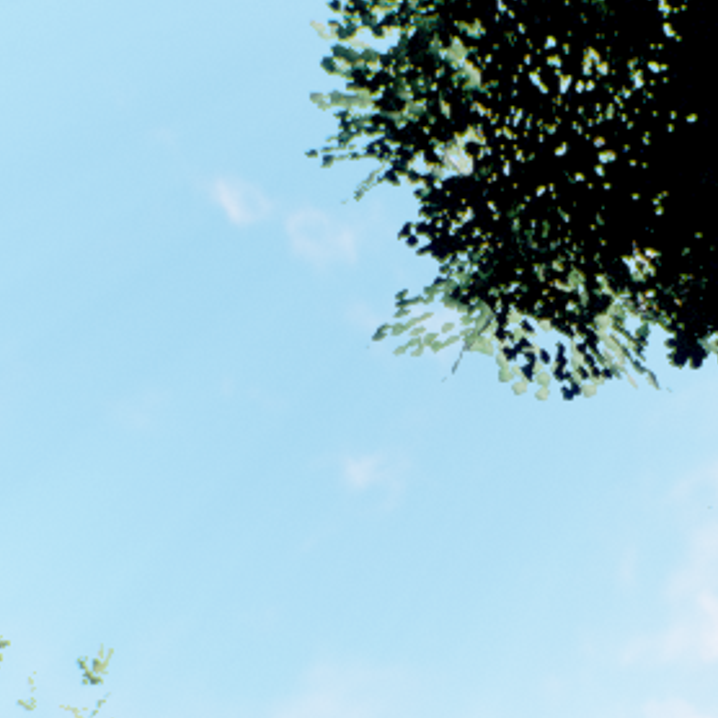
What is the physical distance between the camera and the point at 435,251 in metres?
15.4

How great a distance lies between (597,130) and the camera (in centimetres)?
1380

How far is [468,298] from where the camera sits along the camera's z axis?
55.0 feet

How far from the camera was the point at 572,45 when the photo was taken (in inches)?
490

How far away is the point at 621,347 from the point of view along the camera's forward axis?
53.0 feet

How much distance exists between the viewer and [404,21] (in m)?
16.6

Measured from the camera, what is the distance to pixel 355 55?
18619 mm

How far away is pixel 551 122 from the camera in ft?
45.0

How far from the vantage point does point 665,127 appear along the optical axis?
1297 centimetres
